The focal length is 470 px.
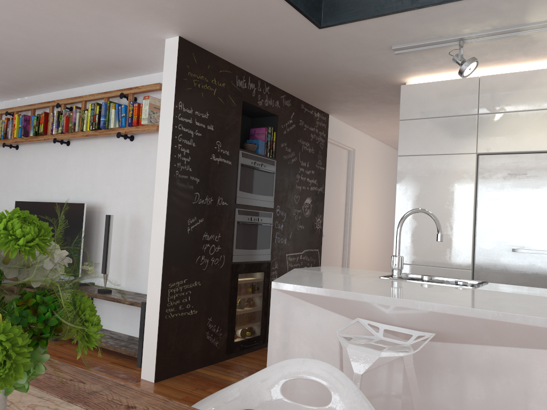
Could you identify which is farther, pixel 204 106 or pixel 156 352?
pixel 204 106

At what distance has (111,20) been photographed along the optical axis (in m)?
3.27

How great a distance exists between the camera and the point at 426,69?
12.7ft

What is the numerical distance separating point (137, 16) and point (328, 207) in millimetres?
3317

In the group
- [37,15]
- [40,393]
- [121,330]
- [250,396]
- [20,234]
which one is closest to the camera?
[20,234]

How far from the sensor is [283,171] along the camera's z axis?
4.72 metres

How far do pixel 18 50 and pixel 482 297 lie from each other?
13.1ft

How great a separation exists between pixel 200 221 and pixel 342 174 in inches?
112

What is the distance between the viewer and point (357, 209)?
6307 millimetres

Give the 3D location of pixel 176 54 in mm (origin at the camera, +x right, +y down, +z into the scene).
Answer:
(-711, -1107, 3474)

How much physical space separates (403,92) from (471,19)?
3.83ft

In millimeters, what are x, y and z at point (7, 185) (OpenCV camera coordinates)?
(-3175, -232, 5649)

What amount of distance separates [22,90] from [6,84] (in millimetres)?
213

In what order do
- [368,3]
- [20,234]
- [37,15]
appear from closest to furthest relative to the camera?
1. [20,234]
2. [368,3]
3. [37,15]

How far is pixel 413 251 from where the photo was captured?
393 centimetres

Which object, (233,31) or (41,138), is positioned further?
(41,138)

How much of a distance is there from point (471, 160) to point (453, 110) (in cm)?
44

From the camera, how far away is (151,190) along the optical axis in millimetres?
4292

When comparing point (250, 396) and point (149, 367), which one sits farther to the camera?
point (149, 367)

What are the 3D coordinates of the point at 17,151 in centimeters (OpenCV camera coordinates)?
(-302, -63, 558)

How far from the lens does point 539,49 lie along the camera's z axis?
334 centimetres

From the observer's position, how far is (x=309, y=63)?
387cm

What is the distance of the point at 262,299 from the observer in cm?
444
